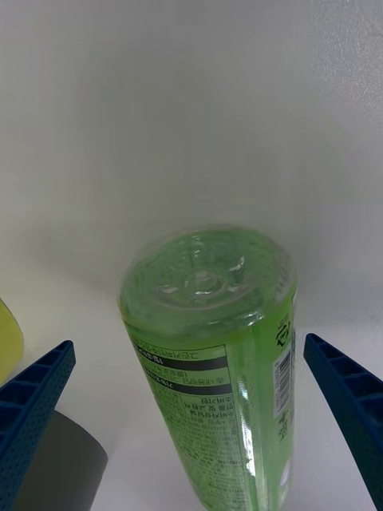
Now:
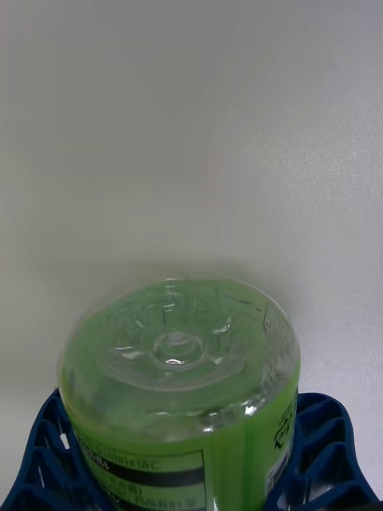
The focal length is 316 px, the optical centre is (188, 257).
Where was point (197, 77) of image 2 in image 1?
[240, 54]
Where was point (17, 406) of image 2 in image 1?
[107, 340]
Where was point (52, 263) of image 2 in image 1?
[126, 225]
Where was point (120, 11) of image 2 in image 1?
[170, 2]
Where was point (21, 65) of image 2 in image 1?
[92, 61]
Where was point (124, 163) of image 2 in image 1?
[181, 137]
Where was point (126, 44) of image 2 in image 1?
[176, 31]
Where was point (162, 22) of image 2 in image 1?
[206, 7]
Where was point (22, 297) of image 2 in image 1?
[105, 253]
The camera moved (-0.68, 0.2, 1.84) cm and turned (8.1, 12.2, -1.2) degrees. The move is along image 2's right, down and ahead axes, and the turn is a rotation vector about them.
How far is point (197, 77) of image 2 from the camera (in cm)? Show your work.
Match in image 1: (240, 54)
Lens distortion: too large to triangulate
Estimated depth: about 9.0 cm
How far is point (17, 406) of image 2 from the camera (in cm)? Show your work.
Match in image 1: (107, 340)
Lens distortion: small
With the camera's turn undone = (107, 340) rotated by (-8.1, -12.2, 1.2) degrees = (21, 397)
Shift in y = 397 - 406 = -9 px, too small to triangulate
Estimated depth: about 17.2 cm
